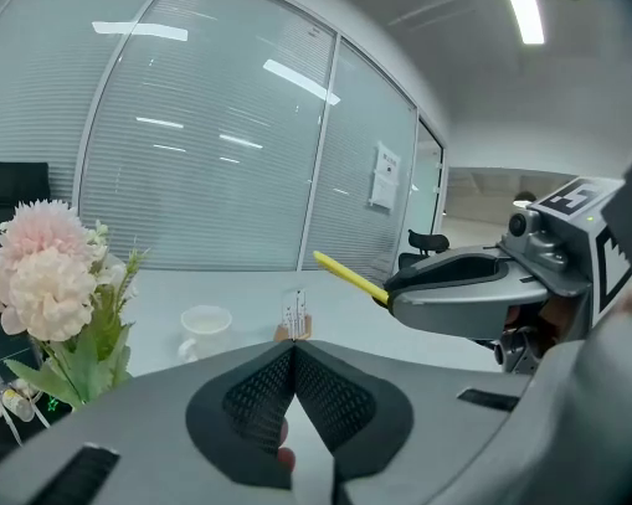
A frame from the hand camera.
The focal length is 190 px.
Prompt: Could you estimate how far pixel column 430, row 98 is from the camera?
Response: 170.2 centimeters

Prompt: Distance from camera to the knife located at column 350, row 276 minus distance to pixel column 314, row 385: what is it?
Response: 5.6 centimeters

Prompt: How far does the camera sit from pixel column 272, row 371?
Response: 7.6 centimeters

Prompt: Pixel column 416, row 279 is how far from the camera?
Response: 14.5 centimeters

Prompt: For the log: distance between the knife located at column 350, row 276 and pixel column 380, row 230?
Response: 151.6 centimeters

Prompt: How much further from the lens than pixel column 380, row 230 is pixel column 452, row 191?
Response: 215.8 centimeters

